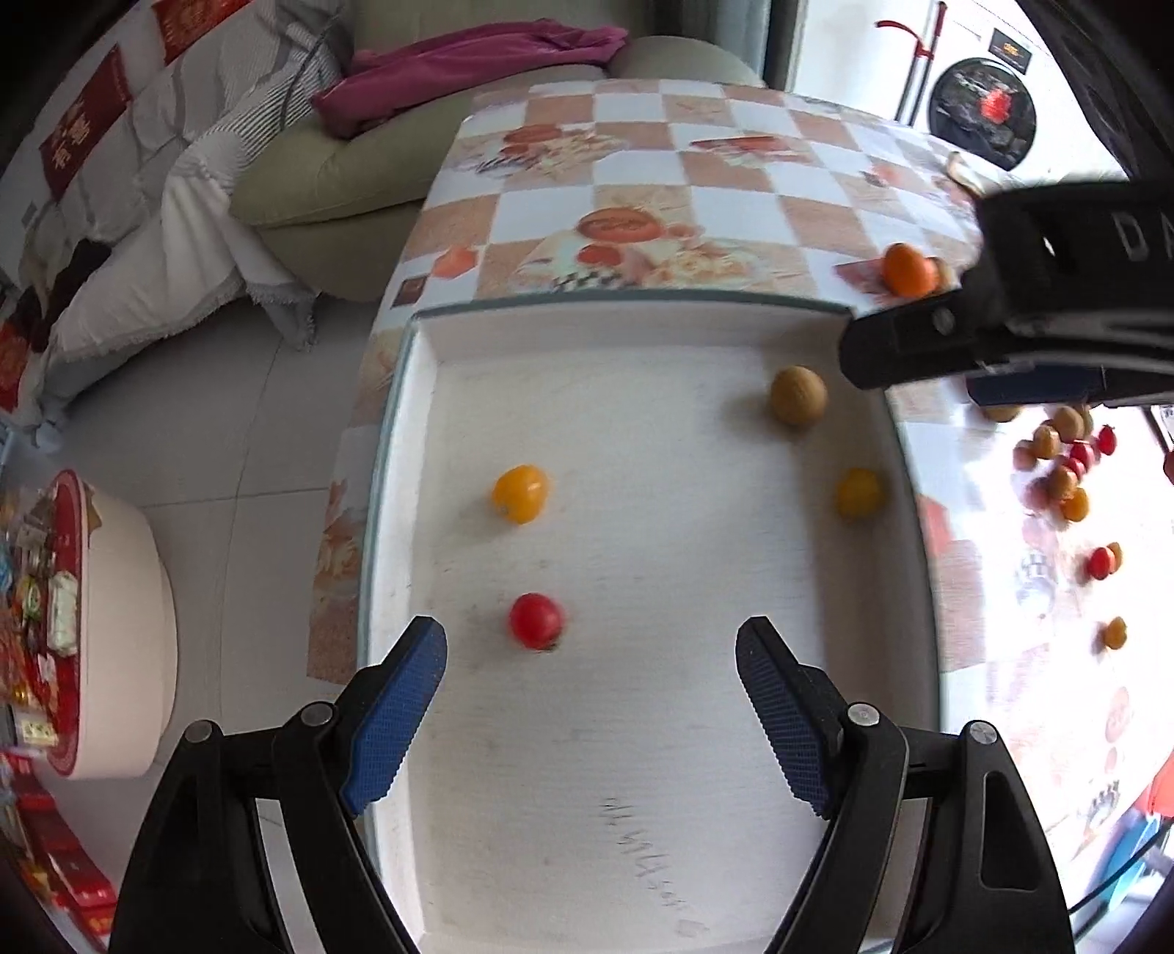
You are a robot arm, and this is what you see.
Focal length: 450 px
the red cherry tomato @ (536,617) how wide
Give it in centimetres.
1.9 cm
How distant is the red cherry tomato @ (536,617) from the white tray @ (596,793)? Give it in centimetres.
7.2 cm
